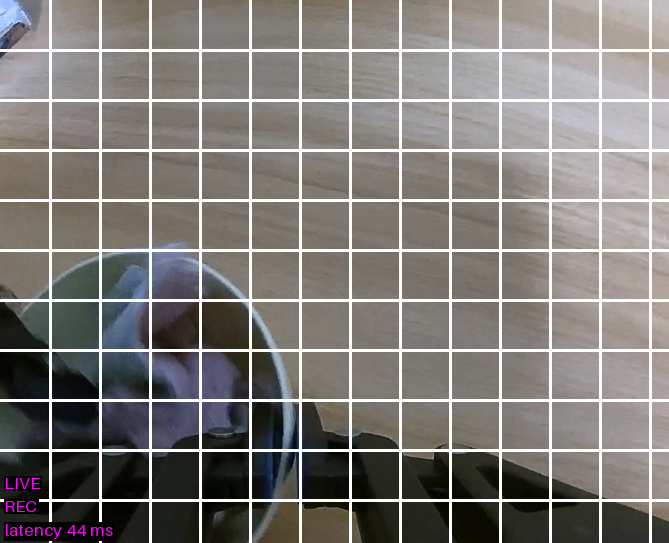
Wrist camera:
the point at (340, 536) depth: 0.169 m
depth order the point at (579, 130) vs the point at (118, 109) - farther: the point at (118, 109)
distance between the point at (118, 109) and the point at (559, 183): 0.249 m
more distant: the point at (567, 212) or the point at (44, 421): the point at (567, 212)
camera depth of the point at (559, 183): 0.210 m
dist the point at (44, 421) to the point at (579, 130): 0.263 m
